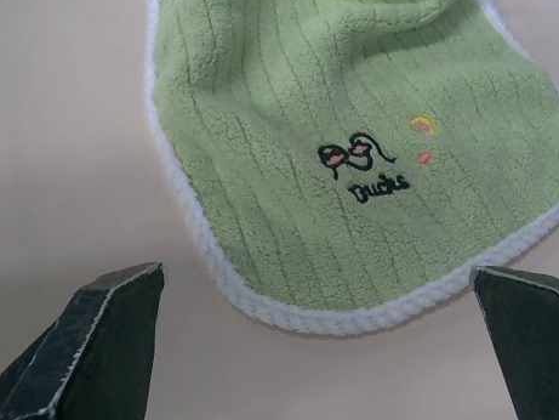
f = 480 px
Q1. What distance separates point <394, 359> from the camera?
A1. 19 centimeters.

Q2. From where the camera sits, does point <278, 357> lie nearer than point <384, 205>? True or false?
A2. True.

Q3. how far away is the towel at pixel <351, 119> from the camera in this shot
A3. 23 centimeters.

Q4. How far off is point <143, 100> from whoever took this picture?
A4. 22 centimeters.

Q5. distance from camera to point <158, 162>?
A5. 21 centimeters.

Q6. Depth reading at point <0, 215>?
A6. 19 centimeters.

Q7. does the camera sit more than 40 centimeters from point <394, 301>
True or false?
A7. False.

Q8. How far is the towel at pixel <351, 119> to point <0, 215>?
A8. 16 centimeters.

